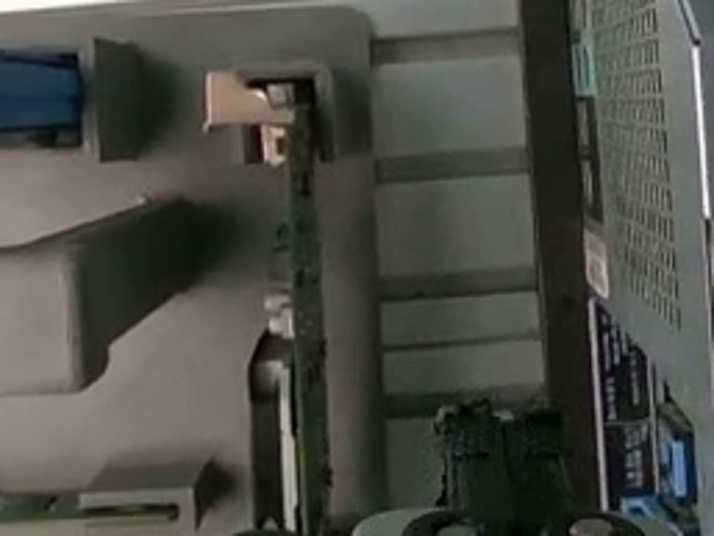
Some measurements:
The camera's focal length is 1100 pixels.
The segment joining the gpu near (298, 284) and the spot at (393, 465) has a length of 4.4 in.
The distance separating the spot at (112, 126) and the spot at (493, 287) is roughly 5.3 in.
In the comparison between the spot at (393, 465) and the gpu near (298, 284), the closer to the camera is the gpu near (298, 284).
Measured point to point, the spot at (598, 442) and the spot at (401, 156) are 4.5 in apart.
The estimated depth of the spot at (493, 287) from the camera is 14.6 in.
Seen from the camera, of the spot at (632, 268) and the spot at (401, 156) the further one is the spot at (401, 156).
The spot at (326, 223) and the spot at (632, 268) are 4.9 in apart.
